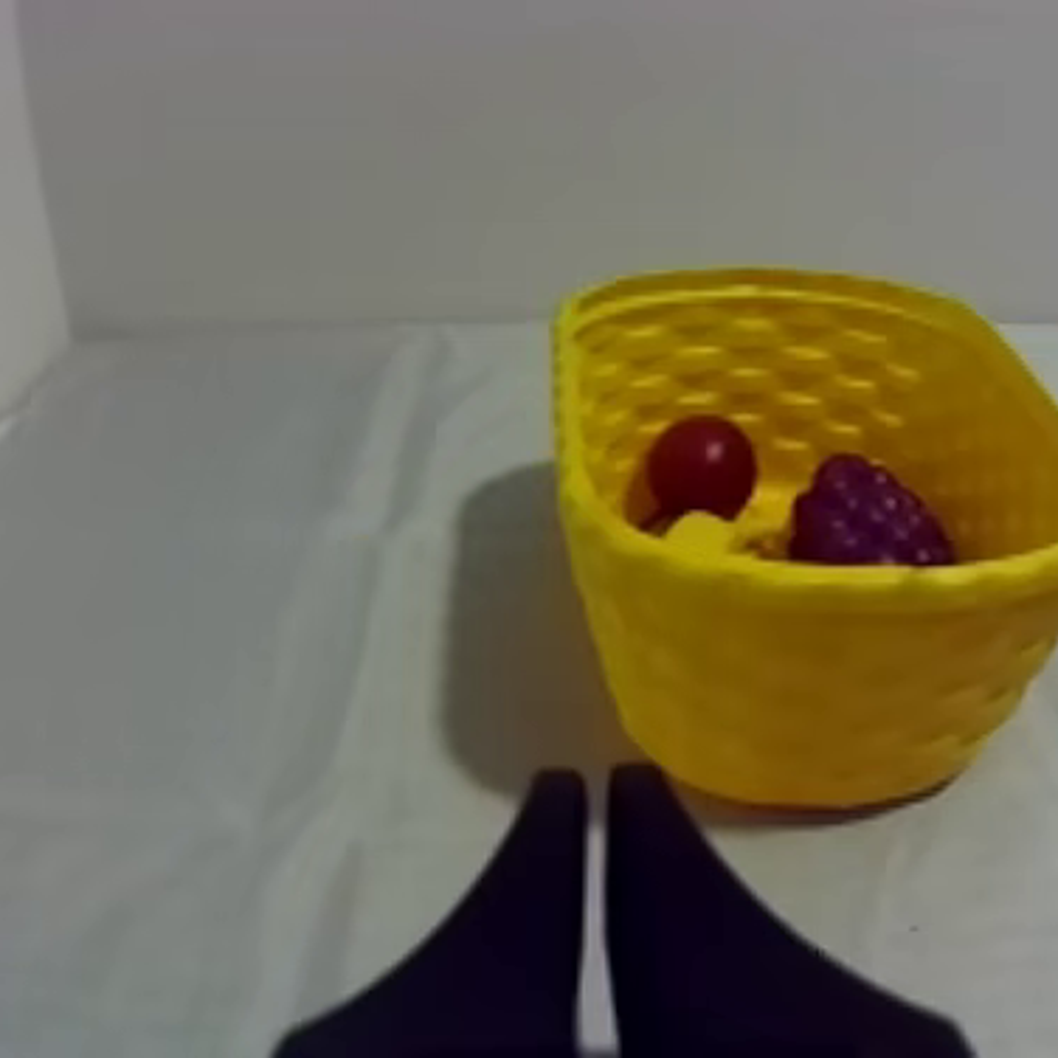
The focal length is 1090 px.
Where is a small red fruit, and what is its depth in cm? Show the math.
Position in the image: (699, 465)
Opposite edges: (648, 468), (755, 468)
Apparent size = 755 - 648 = 107 px
Physical size ≈ 4.6 cm
Depth = focal length * physical size / apparent size = 1090 * 4.6 / 107 = 46.9 cm
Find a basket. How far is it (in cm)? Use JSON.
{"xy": [817, 682], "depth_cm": 30.5}
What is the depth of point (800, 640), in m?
0.296
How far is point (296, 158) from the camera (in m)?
0.633
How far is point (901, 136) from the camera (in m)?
0.625
